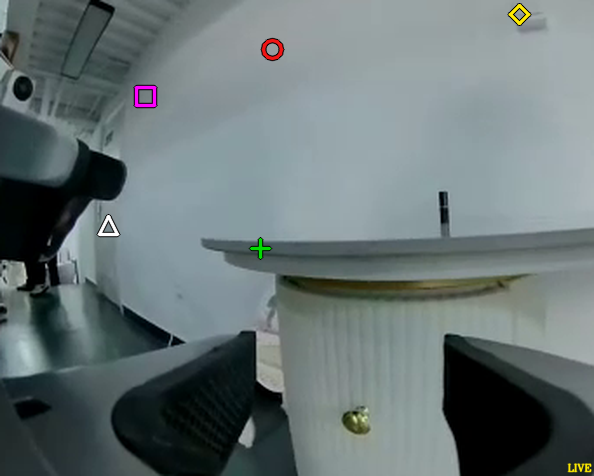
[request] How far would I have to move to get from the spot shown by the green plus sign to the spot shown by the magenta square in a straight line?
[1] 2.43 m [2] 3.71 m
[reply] 1
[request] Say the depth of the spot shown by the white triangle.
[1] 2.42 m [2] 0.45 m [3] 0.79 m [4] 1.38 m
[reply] 1
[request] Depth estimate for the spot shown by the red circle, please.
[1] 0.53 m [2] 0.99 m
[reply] 2
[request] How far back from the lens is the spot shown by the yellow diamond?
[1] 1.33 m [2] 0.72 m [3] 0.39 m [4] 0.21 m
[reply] 3
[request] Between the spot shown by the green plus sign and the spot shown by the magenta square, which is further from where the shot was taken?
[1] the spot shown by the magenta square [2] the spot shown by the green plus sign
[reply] 1
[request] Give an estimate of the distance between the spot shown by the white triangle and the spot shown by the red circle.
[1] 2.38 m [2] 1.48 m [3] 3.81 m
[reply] 1
